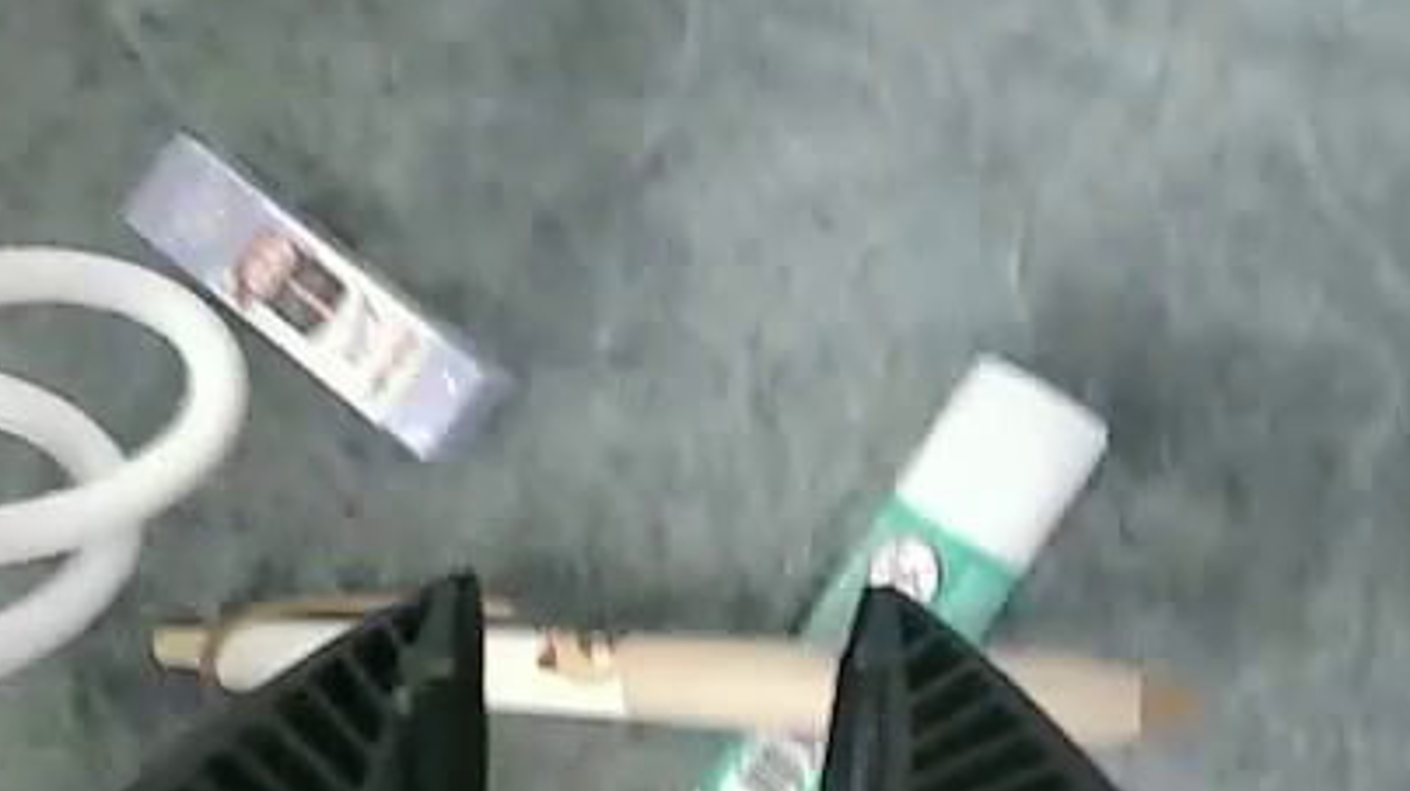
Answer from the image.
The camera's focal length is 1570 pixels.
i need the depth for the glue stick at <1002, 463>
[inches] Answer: 7.9 inches.
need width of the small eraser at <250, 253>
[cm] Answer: 1.7 centimetres.
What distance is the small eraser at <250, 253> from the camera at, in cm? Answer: 22.8 centimetres.
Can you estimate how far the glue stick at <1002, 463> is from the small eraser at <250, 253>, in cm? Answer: 11.0 centimetres.
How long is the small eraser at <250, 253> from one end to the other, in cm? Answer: 6.5 centimetres.
